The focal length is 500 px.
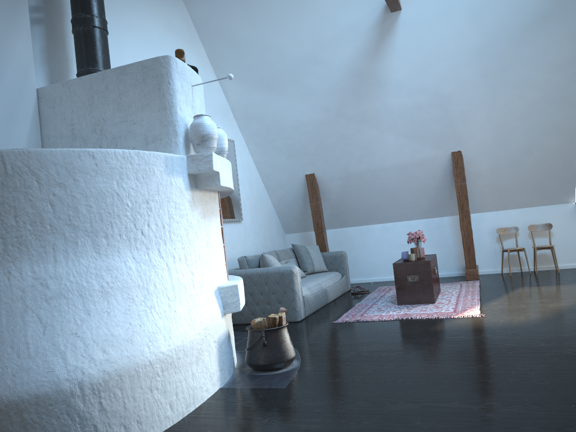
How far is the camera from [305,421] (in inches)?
102

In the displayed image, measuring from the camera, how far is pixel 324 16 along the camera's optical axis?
6.23 metres

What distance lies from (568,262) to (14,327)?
7335mm

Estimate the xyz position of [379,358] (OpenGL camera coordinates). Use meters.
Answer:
(0.67, -1.04, -3.64)

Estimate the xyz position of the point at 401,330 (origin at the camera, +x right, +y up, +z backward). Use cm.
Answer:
(102, -103, -448)

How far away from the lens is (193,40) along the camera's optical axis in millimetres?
6592

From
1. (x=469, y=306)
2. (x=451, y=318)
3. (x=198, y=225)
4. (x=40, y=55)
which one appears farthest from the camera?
(x=469, y=306)

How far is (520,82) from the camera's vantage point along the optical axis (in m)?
6.29

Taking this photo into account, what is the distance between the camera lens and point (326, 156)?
25.0 ft

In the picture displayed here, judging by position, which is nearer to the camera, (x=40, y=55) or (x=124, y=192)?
(x=124, y=192)

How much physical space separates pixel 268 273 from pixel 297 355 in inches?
64.0

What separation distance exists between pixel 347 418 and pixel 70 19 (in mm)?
4124

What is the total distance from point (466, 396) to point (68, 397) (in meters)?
2.02

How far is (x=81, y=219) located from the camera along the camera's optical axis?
110 inches

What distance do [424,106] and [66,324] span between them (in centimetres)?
558

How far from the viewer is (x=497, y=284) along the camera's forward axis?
6560 mm

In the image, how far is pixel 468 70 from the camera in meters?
6.32

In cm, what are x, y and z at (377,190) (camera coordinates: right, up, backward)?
(141, 39, -786)

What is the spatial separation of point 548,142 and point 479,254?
6.43 feet

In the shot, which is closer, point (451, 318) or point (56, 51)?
point (56, 51)

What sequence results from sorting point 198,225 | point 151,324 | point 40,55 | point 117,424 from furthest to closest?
point 40,55
point 198,225
point 151,324
point 117,424

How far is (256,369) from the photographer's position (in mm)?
3647

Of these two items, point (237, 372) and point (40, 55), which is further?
point (40, 55)
